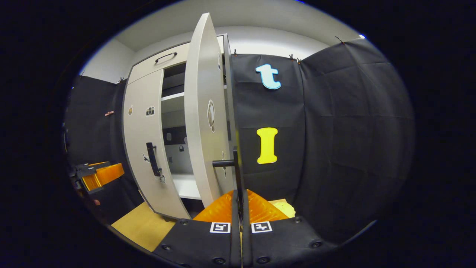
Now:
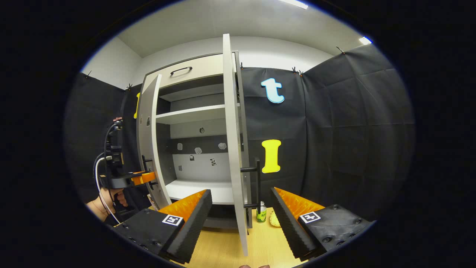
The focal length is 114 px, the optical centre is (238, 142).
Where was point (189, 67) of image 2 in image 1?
[174, 53]
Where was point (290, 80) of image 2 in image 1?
[288, 67]
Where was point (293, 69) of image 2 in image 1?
[291, 56]
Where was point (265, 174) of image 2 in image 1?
[260, 165]
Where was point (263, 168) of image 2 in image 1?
[258, 159]
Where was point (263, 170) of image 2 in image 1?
[258, 161]
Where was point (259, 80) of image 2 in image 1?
[254, 66]
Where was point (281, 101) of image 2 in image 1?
[277, 87]
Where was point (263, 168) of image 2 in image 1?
[259, 159]
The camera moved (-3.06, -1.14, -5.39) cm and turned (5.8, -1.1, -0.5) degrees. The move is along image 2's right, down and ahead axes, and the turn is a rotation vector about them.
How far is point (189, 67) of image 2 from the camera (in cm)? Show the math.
Match in image 1: (174, 53)
Lens distortion: too large to triangulate
Depth ≈ 30.0 cm
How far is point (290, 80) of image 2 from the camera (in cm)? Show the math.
Match in image 1: (288, 67)
Lens distortion: too large to triangulate
Depth ≈ 66.5 cm
